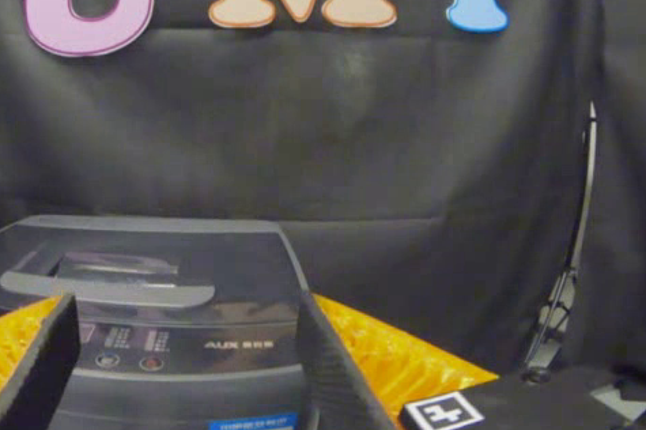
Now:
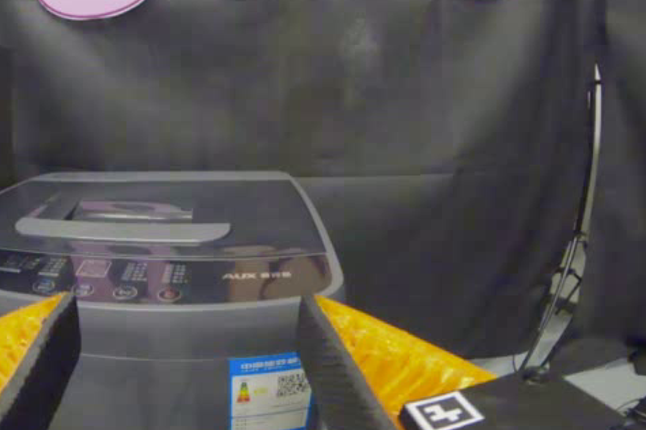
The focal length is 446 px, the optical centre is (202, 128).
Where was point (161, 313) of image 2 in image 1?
[142, 381]
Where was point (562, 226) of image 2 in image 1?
[551, 263]
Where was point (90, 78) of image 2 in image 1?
[79, 116]
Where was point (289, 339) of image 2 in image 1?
[268, 404]
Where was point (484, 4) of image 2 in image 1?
[482, 45]
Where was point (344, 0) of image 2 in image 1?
[340, 42]
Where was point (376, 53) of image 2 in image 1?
[370, 97]
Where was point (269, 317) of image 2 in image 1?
[250, 382]
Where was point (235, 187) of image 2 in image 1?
[223, 240]
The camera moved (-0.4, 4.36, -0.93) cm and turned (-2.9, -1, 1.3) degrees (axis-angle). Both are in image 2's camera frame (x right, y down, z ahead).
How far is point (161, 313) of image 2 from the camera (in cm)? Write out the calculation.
Match in image 1: (142, 381)
Lens distortion: too large to triangulate
Estimated depth ≈ 28.3 cm
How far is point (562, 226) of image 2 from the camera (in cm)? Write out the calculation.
Match in image 1: (551, 263)
Lens distortion: too large to triangulate
Estimated depth ≈ 73.6 cm
